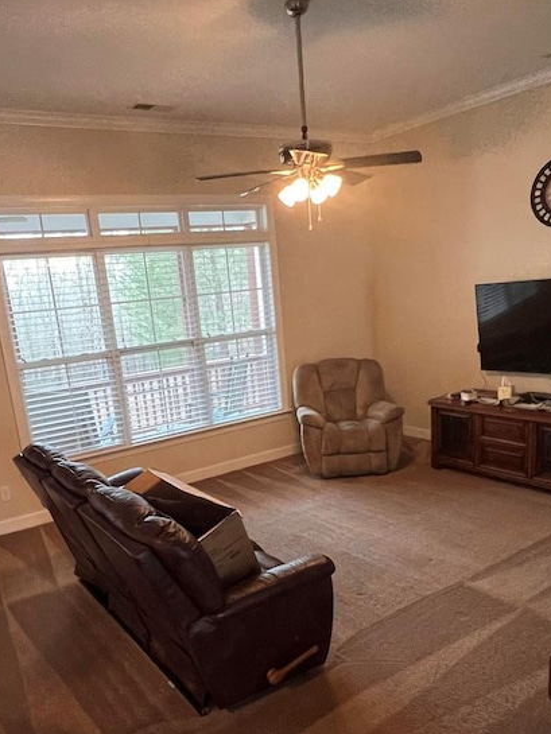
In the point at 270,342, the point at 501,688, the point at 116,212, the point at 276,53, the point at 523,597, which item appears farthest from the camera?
the point at 270,342

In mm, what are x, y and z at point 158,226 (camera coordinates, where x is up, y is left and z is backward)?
(1151, 1001, -5111)

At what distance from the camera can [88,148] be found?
4.75 m

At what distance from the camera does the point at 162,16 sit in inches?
124

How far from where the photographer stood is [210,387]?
18.0 feet

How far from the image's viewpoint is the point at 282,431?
5.94 meters

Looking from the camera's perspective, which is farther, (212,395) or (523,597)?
(212,395)

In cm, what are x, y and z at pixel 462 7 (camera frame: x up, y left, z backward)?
(188, -99, -349)

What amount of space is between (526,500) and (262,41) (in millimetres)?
3536

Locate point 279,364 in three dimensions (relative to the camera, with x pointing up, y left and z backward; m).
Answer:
(0.00, -0.03, -5.88)

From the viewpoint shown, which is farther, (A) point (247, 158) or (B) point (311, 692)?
(A) point (247, 158)

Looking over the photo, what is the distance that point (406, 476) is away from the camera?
16.8 feet

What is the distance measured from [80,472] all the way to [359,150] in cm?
493

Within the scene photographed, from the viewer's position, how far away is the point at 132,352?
4.99 metres

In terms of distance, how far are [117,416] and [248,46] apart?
286 cm

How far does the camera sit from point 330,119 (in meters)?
5.63

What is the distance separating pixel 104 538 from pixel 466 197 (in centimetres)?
458

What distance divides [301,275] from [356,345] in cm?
103

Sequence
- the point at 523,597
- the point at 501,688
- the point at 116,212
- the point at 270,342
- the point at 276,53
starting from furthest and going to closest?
the point at 270,342 → the point at 116,212 → the point at 276,53 → the point at 523,597 → the point at 501,688

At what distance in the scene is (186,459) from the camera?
530cm

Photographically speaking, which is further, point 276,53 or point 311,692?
point 276,53

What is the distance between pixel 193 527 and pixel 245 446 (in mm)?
2935

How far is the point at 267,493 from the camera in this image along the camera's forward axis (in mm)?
4900
